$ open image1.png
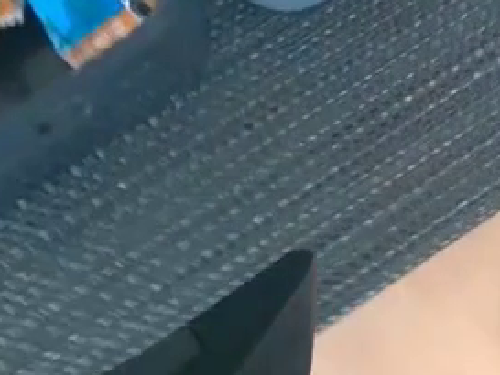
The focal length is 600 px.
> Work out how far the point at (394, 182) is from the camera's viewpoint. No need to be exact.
203 mm.
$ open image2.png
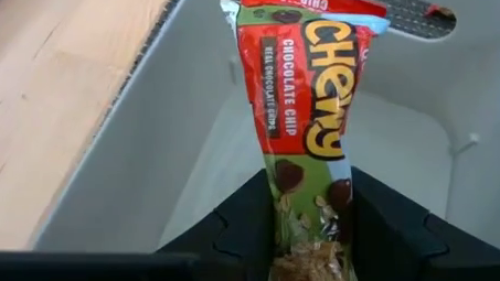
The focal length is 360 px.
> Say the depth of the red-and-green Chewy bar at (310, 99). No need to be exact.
83 mm.
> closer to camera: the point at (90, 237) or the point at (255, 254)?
The point at (255, 254).
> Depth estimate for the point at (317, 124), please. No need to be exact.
84 mm.
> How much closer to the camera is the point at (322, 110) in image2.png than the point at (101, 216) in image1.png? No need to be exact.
133 mm.
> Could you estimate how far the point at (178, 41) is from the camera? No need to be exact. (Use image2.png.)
131 mm.
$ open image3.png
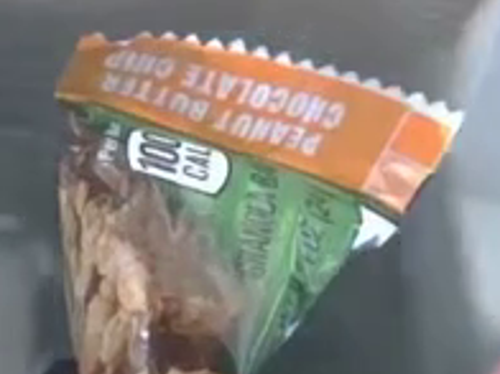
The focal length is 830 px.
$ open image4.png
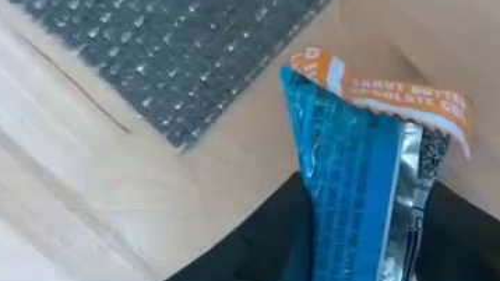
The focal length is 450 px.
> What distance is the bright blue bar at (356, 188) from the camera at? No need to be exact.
86 mm.
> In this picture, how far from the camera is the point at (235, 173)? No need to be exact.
122 mm.
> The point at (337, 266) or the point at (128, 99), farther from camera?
The point at (128, 99).
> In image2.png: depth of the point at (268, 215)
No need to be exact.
85 mm.
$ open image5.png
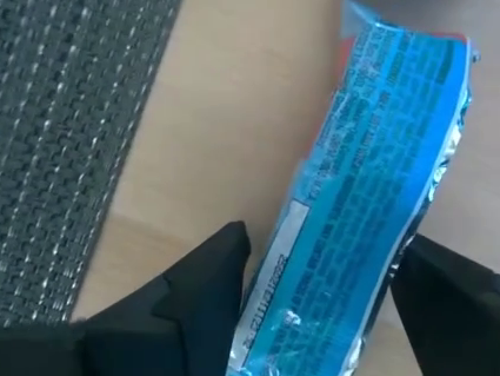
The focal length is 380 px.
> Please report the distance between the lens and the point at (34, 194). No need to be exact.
101 mm.
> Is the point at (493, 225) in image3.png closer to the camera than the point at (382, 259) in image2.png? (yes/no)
No.
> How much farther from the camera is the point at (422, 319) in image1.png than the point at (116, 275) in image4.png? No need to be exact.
58 mm.
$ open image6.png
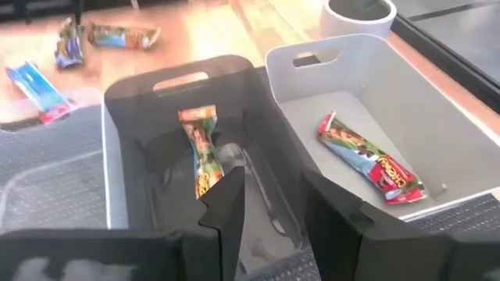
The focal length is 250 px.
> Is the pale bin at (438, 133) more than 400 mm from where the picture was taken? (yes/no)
No.
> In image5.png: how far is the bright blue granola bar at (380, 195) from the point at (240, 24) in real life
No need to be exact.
53 mm.
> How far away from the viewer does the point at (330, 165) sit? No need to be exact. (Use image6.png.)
271 mm.
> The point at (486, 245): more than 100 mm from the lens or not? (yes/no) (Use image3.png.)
Yes.
